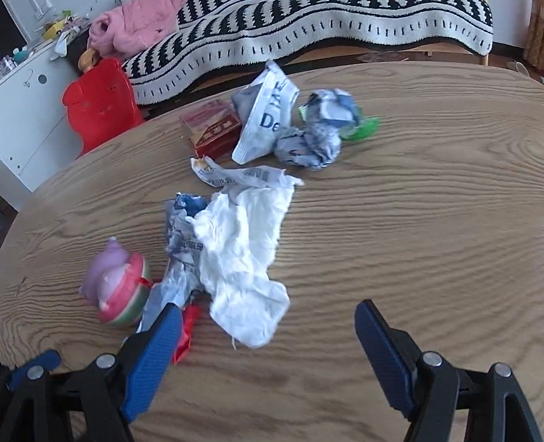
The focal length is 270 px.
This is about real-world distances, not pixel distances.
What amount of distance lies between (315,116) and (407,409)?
16.8 centimetres

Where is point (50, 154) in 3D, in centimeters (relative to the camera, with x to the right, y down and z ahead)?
(-117.8, -38.0, 104.3)

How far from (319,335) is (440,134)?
205 millimetres

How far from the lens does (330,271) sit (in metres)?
0.16

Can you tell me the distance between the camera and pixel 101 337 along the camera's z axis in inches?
7.05

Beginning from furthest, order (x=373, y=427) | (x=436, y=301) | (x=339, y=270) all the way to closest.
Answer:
1. (x=339, y=270)
2. (x=436, y=301)
3. (x=373, y=427)

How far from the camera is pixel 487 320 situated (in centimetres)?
11.1

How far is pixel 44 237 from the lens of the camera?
31.6 cm

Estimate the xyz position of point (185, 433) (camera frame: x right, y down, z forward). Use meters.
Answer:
(-0.054, 0.130, 0.121)

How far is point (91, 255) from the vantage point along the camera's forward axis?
24.4 cm

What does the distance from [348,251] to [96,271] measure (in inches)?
7.03

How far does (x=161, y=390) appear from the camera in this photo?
142 mm

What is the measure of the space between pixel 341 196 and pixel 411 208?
0.05 metres

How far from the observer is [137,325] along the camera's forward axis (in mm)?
177

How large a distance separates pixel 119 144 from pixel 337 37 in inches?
28.12

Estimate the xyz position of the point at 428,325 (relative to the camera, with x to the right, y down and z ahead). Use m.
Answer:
(0.088, 0.057, 0.124)

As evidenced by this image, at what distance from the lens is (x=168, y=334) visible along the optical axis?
9.4 cm

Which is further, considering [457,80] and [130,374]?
[457,80]

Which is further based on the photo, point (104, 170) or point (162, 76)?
point (162, 76)

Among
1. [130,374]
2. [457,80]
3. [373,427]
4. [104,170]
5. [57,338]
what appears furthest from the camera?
[104,170]

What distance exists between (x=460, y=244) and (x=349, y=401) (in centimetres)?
11.9

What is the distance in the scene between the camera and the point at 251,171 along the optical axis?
200mm

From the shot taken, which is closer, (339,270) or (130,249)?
(339,270)
